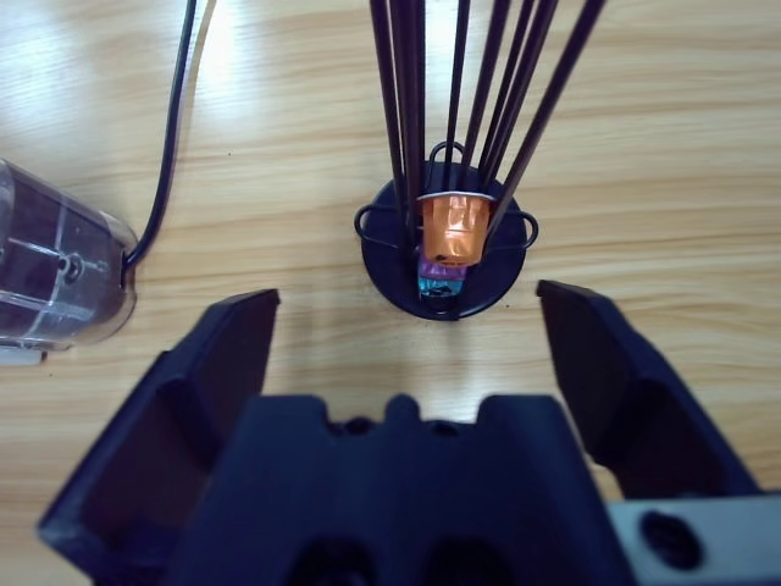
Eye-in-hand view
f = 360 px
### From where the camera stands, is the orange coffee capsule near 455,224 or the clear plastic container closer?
That would be the orange coffee capsule.

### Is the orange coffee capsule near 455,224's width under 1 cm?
No.

